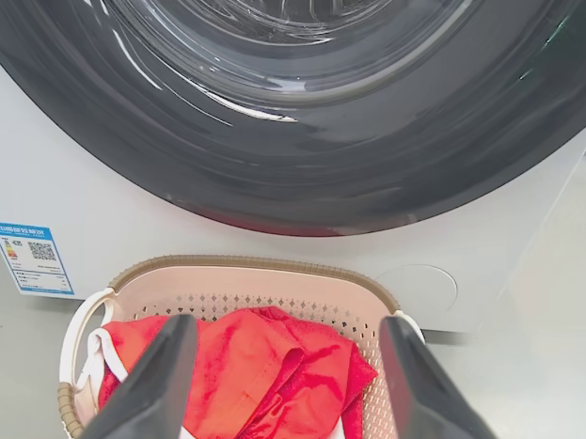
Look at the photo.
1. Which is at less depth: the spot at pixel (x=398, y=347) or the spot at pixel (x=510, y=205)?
The spot at pixel (x=398, y=347).
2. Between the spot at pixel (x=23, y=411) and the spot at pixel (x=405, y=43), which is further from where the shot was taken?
The spot at pixel (x=23, y=411).
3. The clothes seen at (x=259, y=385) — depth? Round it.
Approximately 0.40 metres.
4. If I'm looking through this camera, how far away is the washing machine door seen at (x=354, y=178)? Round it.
Approximately 0.38 metres.
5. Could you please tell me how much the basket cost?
I'm afraid the photo can't show how much the basket cost.
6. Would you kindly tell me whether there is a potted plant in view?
No, there is no potted plant in view.
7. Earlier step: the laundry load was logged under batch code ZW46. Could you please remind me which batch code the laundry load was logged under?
Batch code ZW46.
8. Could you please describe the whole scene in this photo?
A white front-loading washing machine with a large, dark round door fills the upper part of the view. Below it sits a pinkish-beige basket with white handles, holding red and white fabric items. Two blurry grey gripper fingers reach in from the bottom edge, and a blue and white label is on the left of the machine.
